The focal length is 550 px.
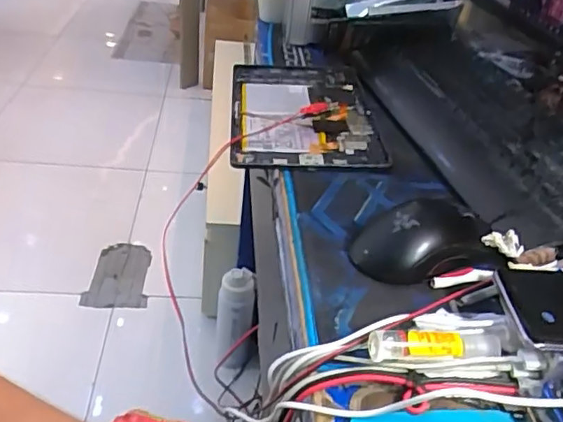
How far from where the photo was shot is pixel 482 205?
519 millimetres

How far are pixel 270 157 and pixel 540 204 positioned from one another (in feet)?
0.854

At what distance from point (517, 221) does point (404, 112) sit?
0.251 m

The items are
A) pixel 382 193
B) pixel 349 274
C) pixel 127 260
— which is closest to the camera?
pixel 349 274

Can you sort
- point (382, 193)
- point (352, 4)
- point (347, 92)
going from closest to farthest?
point (382, 193)
point (347, 92)
point (352, 4)

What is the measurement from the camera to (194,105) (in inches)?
106.38

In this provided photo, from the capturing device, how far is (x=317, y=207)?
0.515m

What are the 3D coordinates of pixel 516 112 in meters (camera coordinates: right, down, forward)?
(0.279, -0.118, 0.657)

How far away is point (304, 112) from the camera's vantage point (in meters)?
0.638

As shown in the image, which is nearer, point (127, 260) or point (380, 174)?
point (380, 174)

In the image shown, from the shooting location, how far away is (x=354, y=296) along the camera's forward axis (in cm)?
42.6

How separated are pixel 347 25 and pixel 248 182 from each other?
0.405 meters

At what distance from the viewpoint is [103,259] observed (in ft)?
5.246

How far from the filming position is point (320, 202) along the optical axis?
1.715 ft

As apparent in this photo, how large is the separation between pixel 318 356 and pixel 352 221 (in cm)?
16.8

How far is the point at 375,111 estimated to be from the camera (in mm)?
687

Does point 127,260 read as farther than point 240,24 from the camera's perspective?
No

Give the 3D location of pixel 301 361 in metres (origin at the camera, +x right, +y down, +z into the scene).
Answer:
(0.013, 0.101, 0.376)

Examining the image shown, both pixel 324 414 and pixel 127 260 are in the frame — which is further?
pixel 127 260

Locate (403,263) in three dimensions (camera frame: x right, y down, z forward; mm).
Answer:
(98, 42, 447)

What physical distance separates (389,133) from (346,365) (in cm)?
36.1

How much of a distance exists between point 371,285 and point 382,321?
0.169 ft

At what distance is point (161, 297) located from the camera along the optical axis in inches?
59.84
